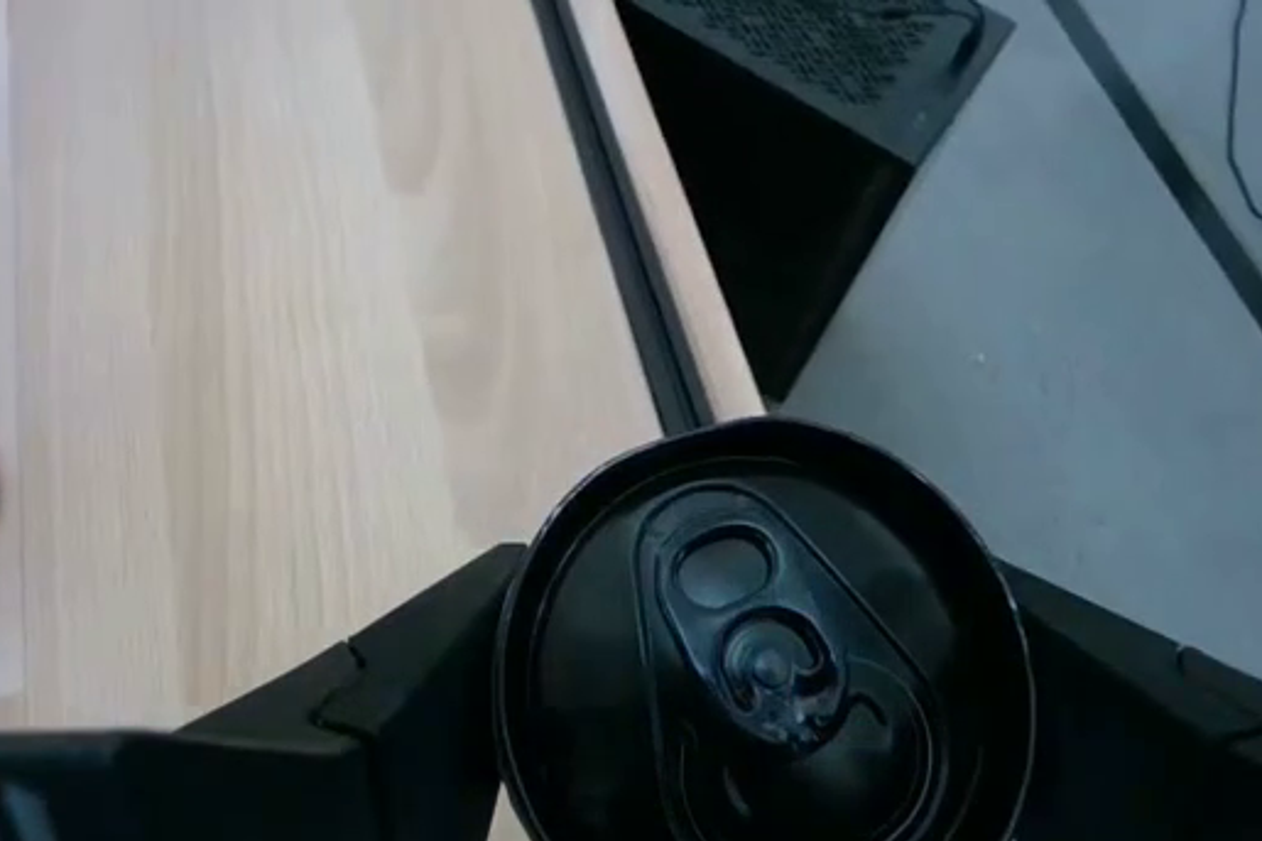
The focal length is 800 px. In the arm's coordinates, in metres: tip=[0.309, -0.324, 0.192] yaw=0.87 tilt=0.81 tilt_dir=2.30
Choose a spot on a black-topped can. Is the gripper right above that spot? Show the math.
Black-topped can: pixel (765, 658)
Going straight down, the gripper lands at: (740, 580)
Error right in the image ≈ -0.003 m
Error up in the image ≈ -0.014 m
Image right, in the arm's axes = (cos(yaw), sin(yaw)) = (cos(0.87), sin(0.87)) = (0.645, 0.764)
Image up, in the arm's axes = (-sin(yaw), cos(yaw)) = (-0.764, 0.645)
Move = error right × image right + error up × image up = -0.003 × (0.645, 0.764) + (-0.014) × (-0.764, 0.645) = (0.009, -0.011) m
New position = tip + move = (0.309, -0.324) + (0.009, -0.011) = (0.318, -0.335) m
Length of the move = √(0.009² + (-0.011)²) = 0.014 m
Lined up (within 0.02 m)? 0.014 < 0.02, so yes
